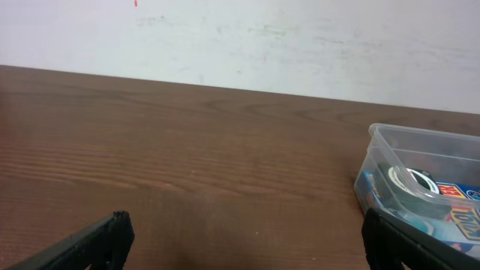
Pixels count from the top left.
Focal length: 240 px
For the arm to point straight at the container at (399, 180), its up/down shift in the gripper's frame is 7.8cm down.
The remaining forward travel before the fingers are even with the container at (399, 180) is 13.2cm.
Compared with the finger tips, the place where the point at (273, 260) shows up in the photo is lower.
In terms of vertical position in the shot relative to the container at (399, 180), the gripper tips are further down.
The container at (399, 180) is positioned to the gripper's right.
